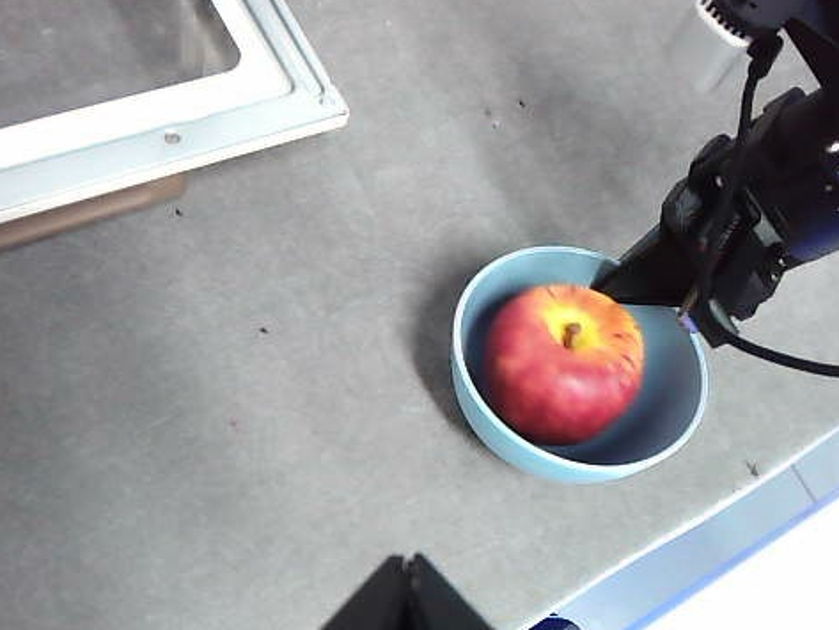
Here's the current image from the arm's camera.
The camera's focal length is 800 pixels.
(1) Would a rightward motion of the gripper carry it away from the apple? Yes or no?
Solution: No
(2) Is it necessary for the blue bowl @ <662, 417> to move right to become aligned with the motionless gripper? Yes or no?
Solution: No
